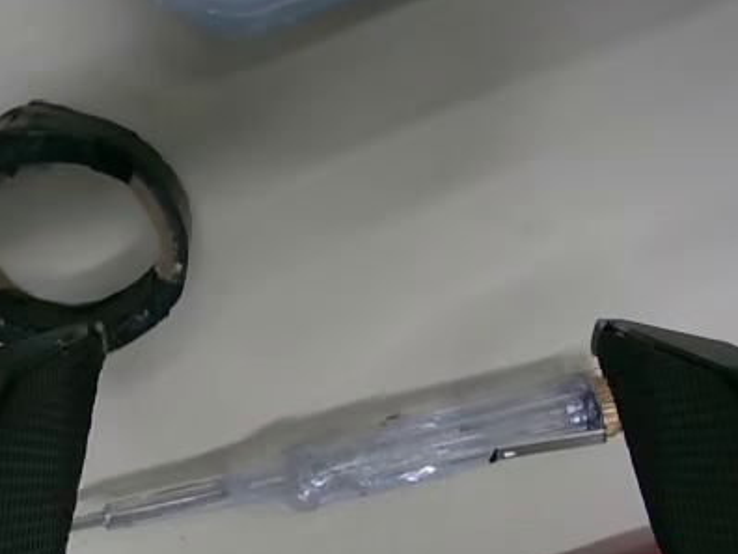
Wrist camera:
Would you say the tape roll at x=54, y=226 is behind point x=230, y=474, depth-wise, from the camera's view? no
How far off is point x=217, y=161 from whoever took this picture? 0.132 m
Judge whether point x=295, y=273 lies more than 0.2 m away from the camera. no
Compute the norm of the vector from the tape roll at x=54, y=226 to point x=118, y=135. 0.024 m
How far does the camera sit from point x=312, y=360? 0.159 m
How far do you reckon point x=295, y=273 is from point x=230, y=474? 0.054 m
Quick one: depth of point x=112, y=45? 0.123 m
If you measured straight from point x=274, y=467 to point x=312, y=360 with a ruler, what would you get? 0.029 m
